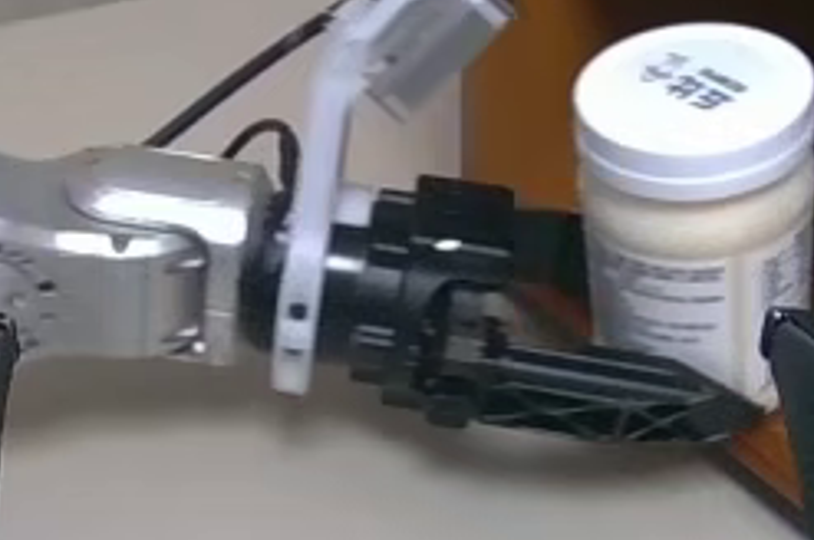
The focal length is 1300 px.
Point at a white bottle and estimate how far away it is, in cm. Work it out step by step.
Pixel: (693, 116)
Edges: (695, 24), (695, 367)
Apparent size = 367 − 24 = 343 px
Physical size ≈ 8.7 cm
Depth = focal length × physical size ÷ apparent size = 1300 × 8.7 ÷ 343 = 33.0 cm
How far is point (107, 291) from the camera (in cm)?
33.4
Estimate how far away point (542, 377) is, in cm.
32.7
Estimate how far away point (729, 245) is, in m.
0.309
